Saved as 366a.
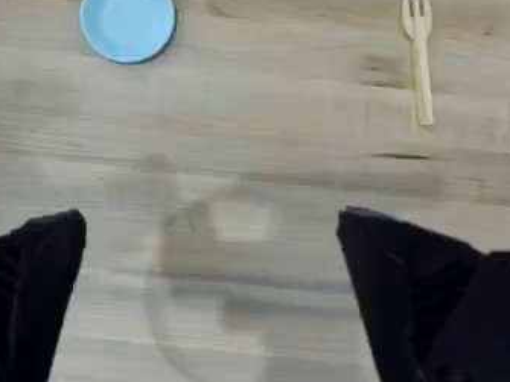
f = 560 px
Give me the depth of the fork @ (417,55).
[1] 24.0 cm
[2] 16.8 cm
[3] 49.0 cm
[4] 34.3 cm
[3]
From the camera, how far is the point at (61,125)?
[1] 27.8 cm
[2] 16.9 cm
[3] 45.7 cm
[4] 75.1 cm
[3]
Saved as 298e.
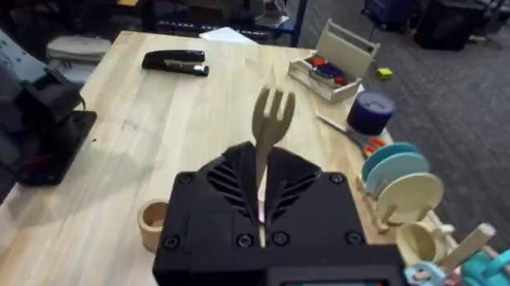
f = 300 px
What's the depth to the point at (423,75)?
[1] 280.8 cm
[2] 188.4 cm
[1]
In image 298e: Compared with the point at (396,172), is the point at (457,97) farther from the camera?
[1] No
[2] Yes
[2]
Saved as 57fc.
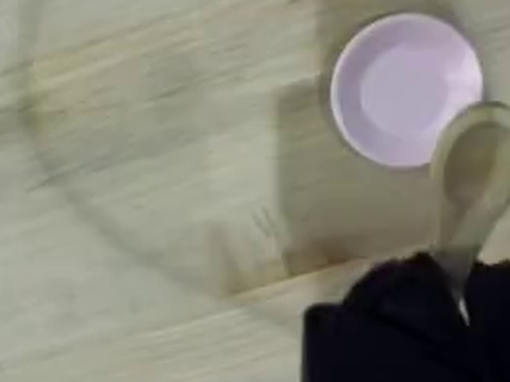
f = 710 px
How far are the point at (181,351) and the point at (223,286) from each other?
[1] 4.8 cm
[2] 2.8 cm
[1]
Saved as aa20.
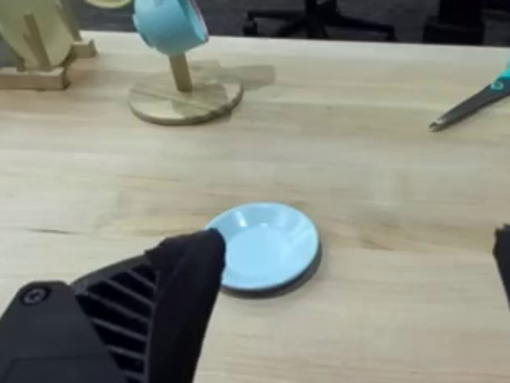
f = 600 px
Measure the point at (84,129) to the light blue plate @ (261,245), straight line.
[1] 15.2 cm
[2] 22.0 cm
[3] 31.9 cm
[2]
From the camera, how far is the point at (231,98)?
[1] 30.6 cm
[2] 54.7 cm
[2]
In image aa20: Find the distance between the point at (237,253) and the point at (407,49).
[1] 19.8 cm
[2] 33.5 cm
[2]
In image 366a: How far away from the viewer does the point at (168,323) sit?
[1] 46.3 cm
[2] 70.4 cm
[1]
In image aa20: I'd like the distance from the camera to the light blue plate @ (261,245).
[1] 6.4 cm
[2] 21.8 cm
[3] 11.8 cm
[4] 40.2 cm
[4]
